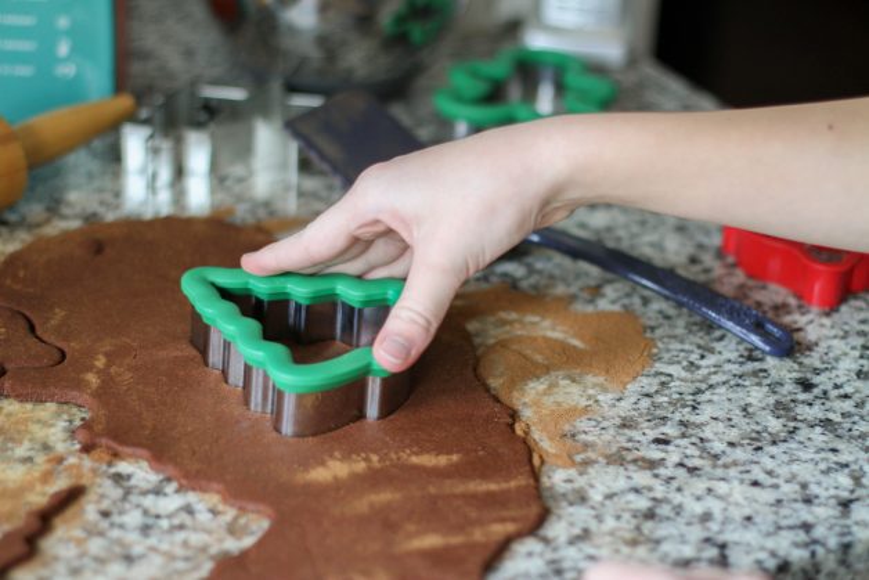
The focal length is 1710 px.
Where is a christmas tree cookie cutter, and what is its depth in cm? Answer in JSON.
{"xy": [298, 316], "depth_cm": 64.9}
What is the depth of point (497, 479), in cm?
58.4
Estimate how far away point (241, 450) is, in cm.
59.0
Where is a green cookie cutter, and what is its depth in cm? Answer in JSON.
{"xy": [287, 291], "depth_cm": 64.4}
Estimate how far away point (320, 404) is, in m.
0.60
